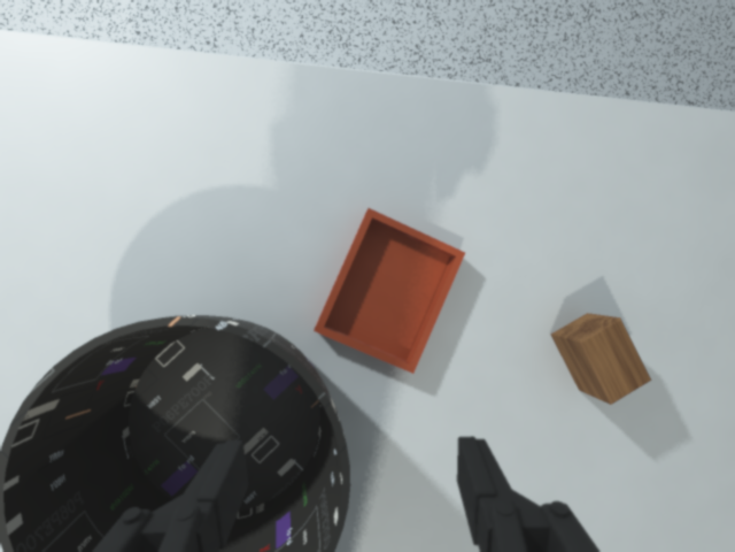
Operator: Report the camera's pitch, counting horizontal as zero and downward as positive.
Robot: about 84°
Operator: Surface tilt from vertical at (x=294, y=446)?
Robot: about 90°
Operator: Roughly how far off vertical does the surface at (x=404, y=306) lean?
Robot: about 90°
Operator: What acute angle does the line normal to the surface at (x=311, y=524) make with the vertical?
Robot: about 84°
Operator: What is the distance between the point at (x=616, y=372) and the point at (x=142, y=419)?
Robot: about 32.9 cm
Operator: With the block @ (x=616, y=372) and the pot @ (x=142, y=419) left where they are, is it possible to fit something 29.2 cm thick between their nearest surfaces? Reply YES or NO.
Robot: NO
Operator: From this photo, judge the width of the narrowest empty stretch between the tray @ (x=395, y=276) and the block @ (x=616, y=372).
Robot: about 9.1 cm
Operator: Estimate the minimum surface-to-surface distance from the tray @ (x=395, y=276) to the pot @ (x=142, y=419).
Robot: about 1.6 cm
